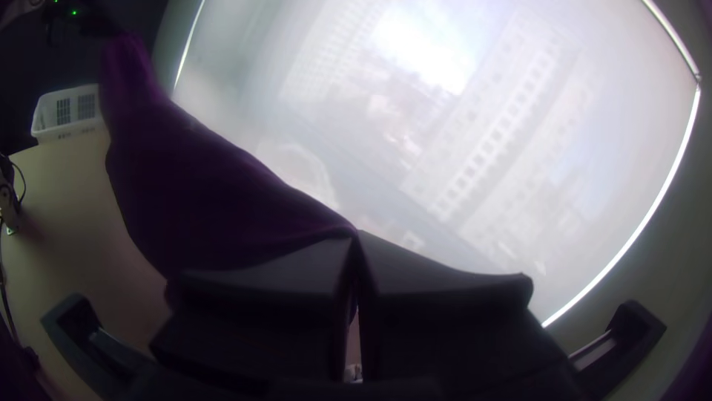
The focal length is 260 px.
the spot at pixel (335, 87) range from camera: 69.5 cm
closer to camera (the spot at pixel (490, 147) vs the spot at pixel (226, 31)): The spot at pixel (490, 147)
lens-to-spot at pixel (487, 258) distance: 61.4 cm
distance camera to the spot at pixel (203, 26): 87.7 cm
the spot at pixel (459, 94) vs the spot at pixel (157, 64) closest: The spot at pixel (459, 94)
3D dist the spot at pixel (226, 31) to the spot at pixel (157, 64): 80.1 cm
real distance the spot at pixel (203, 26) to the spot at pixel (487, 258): 142.7 cm
